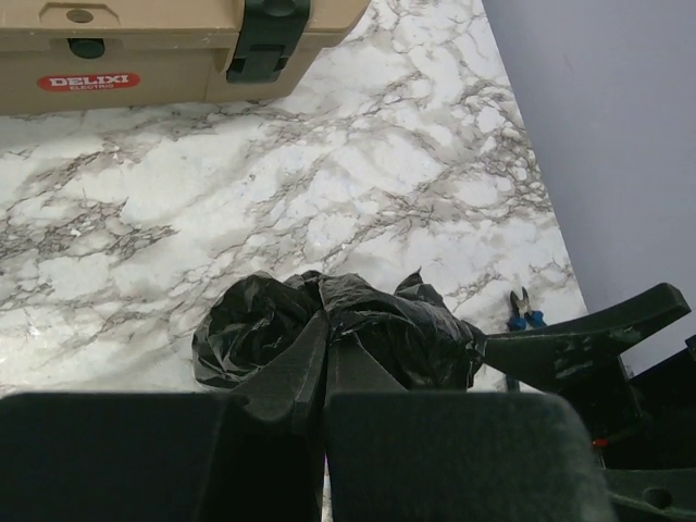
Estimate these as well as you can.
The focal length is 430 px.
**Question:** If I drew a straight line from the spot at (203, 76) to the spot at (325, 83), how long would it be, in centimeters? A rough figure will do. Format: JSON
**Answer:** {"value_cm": 18}

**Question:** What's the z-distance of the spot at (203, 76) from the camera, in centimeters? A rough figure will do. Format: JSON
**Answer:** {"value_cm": 41}

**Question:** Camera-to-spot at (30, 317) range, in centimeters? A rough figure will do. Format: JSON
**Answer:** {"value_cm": 38}

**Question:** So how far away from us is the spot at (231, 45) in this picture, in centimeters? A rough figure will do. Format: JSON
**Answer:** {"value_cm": 33}

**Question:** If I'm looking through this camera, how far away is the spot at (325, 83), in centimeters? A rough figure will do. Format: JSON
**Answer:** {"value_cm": 54}

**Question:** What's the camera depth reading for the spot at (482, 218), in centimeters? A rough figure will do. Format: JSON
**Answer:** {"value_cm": 62}

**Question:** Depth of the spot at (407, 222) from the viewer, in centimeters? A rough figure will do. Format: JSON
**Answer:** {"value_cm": 56}

